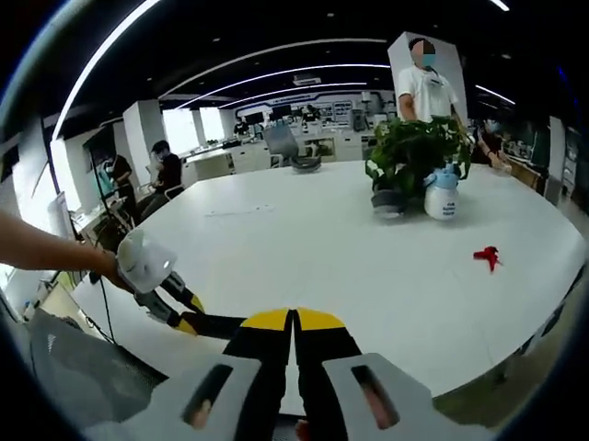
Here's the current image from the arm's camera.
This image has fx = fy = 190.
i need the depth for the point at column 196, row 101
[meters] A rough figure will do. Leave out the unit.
4.37

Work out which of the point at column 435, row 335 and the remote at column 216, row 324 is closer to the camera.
point at column 435, row 335

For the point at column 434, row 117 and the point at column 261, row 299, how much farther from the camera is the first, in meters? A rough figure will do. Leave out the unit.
0.05

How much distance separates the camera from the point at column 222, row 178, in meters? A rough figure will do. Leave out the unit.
1.24

